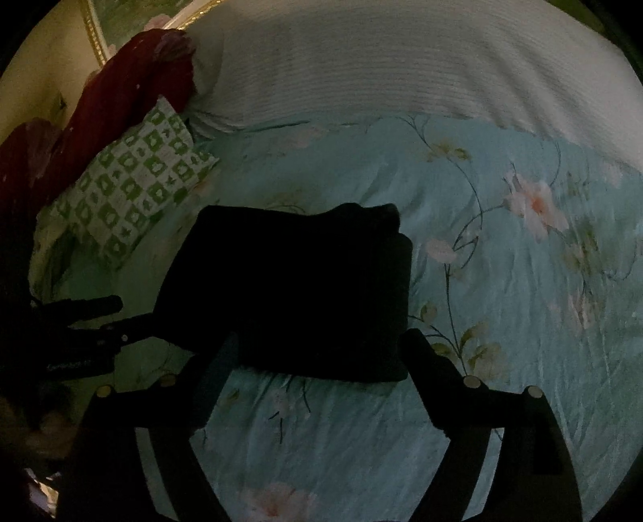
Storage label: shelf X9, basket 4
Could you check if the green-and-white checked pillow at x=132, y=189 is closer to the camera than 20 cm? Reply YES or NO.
NO.

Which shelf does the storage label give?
Shelf X9

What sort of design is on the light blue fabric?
It has pale pinkish-orange flowers on thin, dark, trailing stems with leaves.

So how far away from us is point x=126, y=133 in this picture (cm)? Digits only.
32.2

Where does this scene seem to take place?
On a bed

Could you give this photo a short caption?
Folded black cloth on a floral sheet

